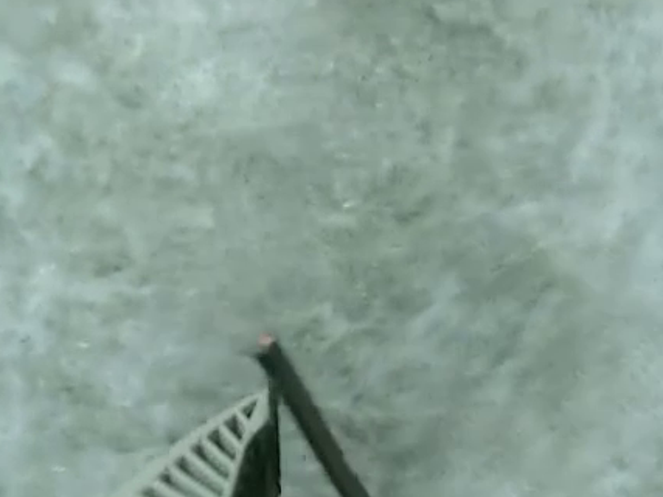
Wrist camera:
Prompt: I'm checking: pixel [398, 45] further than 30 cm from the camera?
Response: no

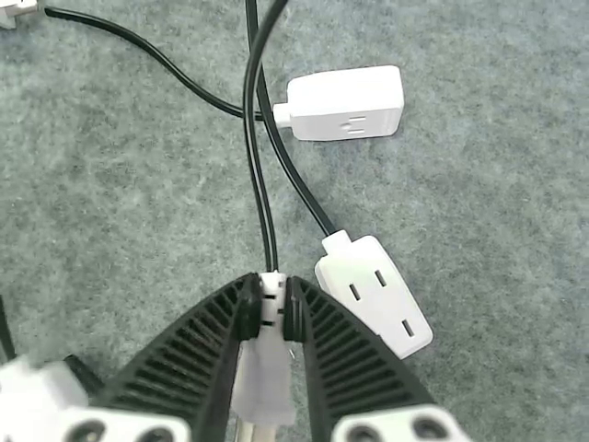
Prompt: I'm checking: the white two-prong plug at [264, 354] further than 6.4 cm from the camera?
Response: yes

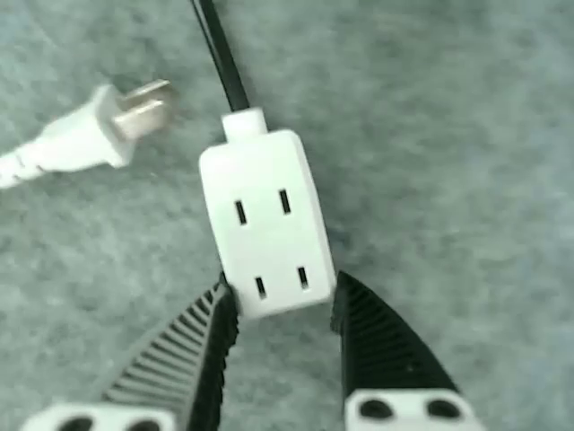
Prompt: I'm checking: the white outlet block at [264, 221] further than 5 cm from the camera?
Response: yes

